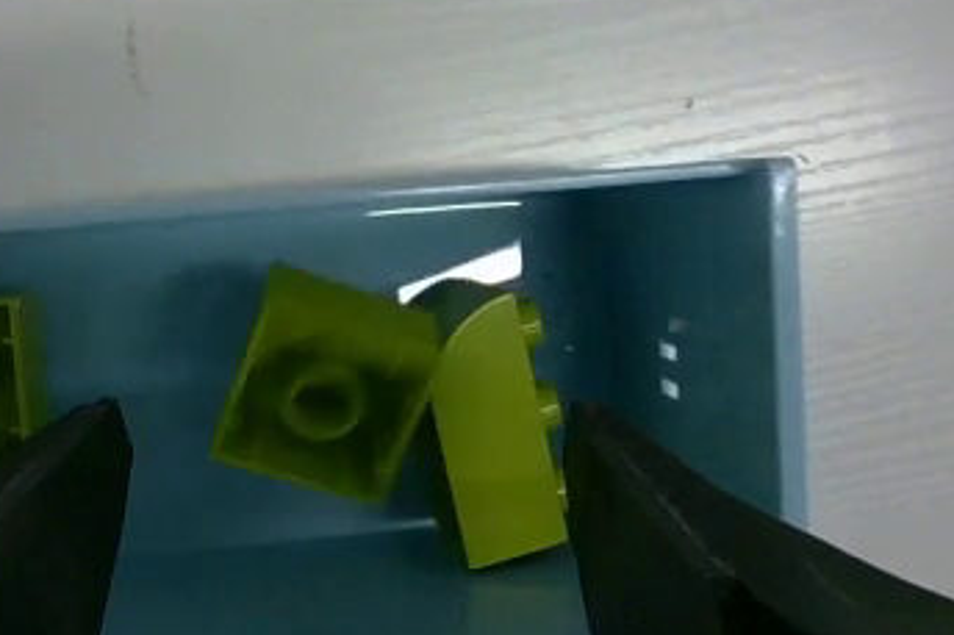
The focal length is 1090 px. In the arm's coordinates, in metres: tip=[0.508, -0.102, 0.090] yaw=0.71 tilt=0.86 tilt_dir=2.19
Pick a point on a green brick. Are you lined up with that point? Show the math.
Green brick: at (328, 400)
Where the gripper would land if lowered vertically: (327, 397)
Gap right in the image ≈ -0.001 m
Gap up in the image ≈ -0.001 m
Image right, in the arm's axes = (cos(yaw), sin(yaw)) = (cos(0.71), sin(0.71)) = (0.758, 0.652)
Image up, in the arm's axes = (-sin(yaw), cos(yaw)) = (-0.652, 0.758)
Move = gap right × image right + gap up × image up = -0.001 × (0.758, 0.652) + (-0.001) × (-0.652, 0.758) = (0.000, -0.001) m
New position = tip + move = (0.508, -0.102) + (0.000, -0.001) = (0.508, -0.103) m
Length of the move = √(0.000² + (-0.001)²) = 0.001 m
Lined up (within 0.02 m)? 0.001 < 0.02, so yes
